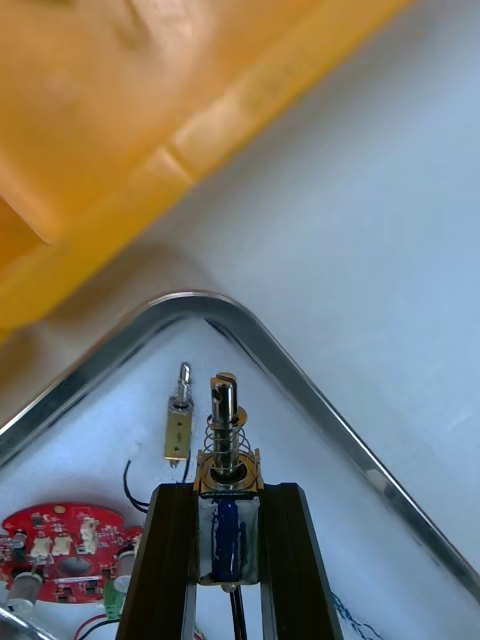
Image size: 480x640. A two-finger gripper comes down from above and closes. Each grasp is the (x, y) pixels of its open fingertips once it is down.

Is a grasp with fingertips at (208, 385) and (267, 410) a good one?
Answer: No

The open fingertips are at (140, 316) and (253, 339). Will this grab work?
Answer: No

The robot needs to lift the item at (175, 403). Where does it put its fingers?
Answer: [[147, 403], [212, 410]]

